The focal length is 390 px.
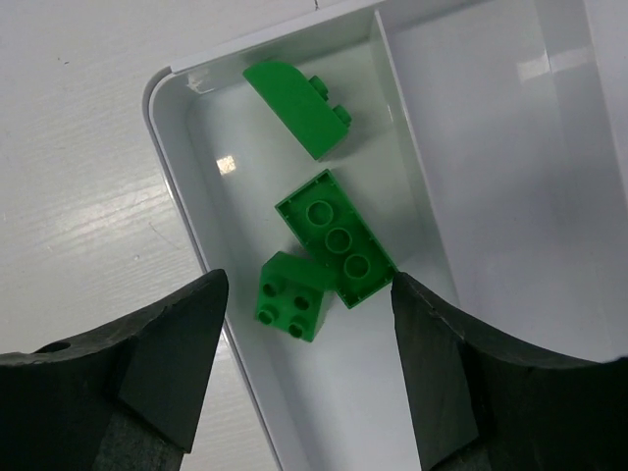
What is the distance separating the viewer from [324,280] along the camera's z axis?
0.183 metres

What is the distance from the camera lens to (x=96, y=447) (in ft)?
0.228

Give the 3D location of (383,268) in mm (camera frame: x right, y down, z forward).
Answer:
(30, 17, 188)

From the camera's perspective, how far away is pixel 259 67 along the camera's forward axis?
158mm

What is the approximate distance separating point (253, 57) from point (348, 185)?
75 mm

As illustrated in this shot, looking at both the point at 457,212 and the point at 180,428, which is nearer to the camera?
the point at 180,428

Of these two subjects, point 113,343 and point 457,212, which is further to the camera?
point 457,212

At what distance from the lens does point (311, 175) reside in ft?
0.645

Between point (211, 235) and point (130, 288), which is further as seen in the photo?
point (130, 288)

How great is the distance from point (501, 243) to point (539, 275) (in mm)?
27

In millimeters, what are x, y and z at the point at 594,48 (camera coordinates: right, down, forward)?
(111, -76, 156)

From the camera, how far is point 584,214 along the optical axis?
195mm

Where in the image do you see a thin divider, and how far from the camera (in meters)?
(412, 158), 0.173 meters

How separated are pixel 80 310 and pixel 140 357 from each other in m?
0.165

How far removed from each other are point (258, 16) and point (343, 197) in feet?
0.326

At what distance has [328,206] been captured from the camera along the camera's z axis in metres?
0.184

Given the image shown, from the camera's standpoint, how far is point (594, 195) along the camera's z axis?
0.610 ft

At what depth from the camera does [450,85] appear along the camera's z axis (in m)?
0.188
